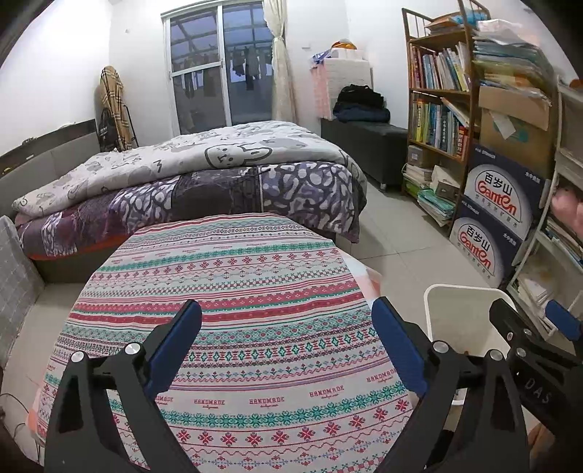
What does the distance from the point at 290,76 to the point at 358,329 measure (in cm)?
256.7

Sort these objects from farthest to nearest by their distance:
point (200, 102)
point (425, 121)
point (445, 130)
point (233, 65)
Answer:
point (200, 102)
point (233, 65)
point (425, 121)
point (445, 130)

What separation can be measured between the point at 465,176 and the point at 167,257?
42.93 inches

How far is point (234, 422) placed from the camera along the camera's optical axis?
18.8 centimetres

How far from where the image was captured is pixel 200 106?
2172 mm

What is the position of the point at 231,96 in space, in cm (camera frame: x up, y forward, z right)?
(169.5, 216.1, -65.0)

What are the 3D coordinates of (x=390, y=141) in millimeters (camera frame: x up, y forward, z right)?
(576, 1098, 596)

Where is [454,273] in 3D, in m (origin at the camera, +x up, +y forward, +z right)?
(-0.124, 0.693, 0.656)

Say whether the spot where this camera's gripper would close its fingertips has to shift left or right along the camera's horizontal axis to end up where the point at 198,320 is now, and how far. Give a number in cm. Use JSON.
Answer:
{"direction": "left", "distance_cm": 4.5}

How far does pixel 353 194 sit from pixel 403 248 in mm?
385

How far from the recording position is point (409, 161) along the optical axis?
110.2 cm

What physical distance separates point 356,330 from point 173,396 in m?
0.266

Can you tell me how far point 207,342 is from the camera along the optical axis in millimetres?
283

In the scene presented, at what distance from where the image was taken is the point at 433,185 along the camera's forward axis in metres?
0.915

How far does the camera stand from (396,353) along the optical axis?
0.079 metres

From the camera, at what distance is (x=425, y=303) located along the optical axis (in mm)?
303

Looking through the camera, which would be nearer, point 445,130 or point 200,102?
point 445,130

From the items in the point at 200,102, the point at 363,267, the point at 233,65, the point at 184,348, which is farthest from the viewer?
the point at 200,102

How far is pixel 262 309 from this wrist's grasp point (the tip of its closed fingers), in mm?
217

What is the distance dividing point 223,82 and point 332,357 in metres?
2.784

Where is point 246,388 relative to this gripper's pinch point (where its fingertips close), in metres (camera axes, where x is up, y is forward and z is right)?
(-0.143, 0.096, -0.049)

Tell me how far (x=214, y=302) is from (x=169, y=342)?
290 mm

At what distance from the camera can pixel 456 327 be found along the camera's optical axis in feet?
1.162

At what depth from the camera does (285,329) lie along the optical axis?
0.300 meters

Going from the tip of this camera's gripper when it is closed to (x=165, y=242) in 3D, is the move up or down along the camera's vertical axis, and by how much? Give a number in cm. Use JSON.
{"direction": "up", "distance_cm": 3.2}

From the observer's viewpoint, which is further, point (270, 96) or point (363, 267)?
point (270, 96)
